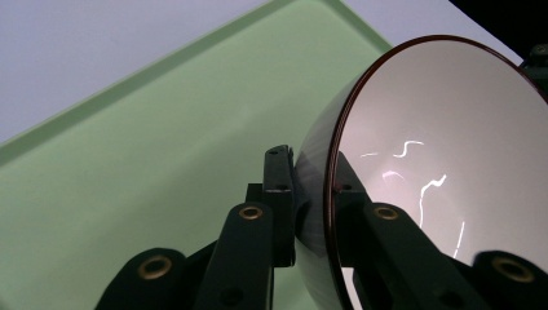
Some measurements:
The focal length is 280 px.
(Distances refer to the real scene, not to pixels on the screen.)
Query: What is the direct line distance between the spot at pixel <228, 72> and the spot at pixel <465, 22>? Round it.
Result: 0.33 m
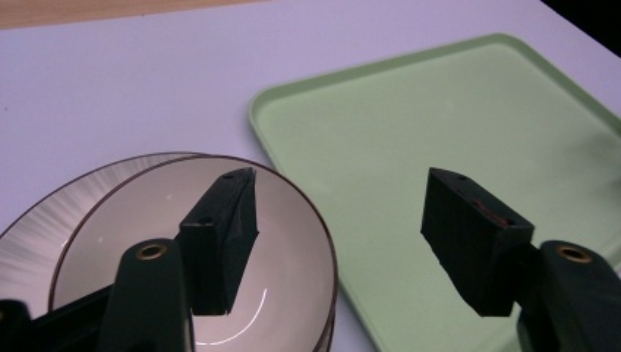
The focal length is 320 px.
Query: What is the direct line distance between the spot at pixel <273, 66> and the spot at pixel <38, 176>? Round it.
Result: 0.21 m
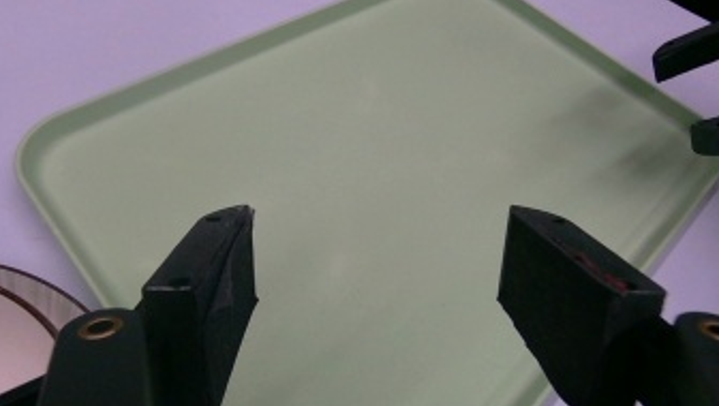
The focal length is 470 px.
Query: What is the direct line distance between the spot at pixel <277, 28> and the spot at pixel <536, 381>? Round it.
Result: 0.26 m
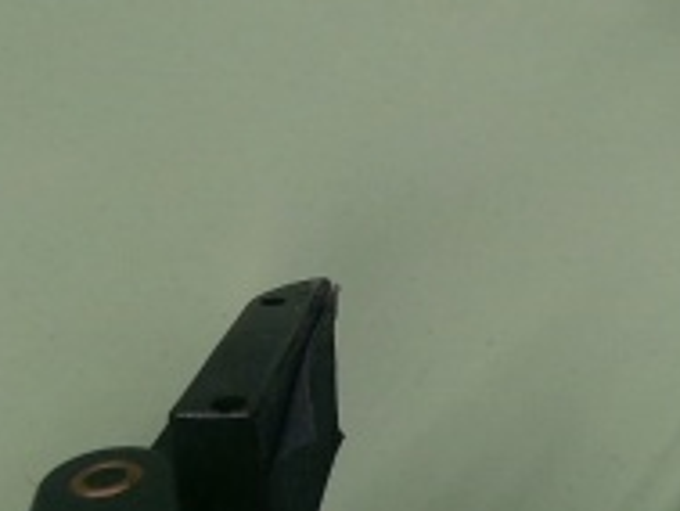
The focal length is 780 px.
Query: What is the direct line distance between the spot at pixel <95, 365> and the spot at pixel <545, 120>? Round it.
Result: 0.12 m
